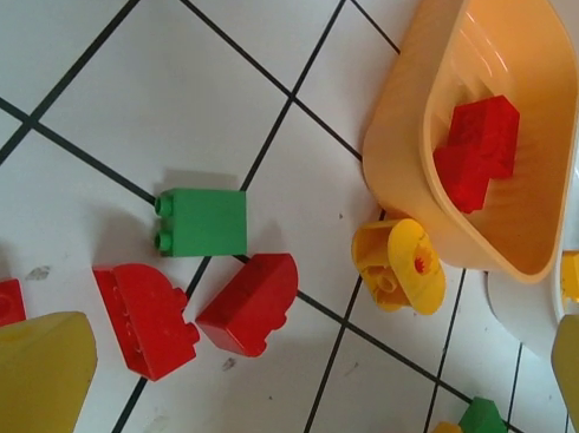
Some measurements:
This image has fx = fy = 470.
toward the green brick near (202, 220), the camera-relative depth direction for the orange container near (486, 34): closer
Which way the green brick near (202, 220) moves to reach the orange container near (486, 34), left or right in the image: right.
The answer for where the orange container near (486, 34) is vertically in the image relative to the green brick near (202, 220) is up.
